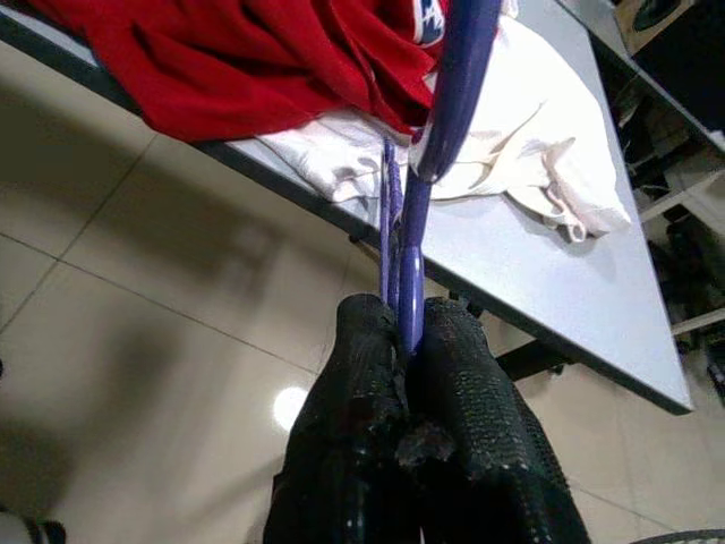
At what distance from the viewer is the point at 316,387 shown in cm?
6.8

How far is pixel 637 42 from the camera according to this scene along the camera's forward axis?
36.26 inches

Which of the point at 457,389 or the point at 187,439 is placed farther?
the point at 187,439

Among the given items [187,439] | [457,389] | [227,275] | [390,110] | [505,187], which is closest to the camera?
[457,389]

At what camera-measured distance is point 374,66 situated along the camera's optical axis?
0.899 feet

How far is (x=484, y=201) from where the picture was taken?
0.365 meters

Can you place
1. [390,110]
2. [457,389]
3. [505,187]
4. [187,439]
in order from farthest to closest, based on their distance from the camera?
1. [187,439]
2. [505,187]
3. [390,110]
4. [457,389]

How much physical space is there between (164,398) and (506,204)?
74.8cm

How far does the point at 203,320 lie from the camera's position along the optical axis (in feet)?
3.155

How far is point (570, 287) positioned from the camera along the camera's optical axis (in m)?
0.376

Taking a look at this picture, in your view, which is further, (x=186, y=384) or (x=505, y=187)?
(x=186, y=384)

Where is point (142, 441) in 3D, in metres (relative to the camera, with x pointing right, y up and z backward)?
(-0.395, -0.312, -0.818)

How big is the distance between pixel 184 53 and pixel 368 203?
13.0cm

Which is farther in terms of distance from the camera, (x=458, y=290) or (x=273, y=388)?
(x=273, y=388)

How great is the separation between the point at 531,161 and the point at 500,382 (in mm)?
362

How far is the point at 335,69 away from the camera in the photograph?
251mm

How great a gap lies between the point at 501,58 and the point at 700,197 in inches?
38.96

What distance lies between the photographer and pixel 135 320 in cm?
89.2

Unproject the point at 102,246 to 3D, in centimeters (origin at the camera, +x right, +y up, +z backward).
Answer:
(-52.5, 4.1, -92.3)

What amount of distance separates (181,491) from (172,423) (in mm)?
119

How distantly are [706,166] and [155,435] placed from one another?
1315mm

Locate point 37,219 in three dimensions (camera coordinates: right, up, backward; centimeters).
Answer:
(-62.8, 9.2, -88.4)

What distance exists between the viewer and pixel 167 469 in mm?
818
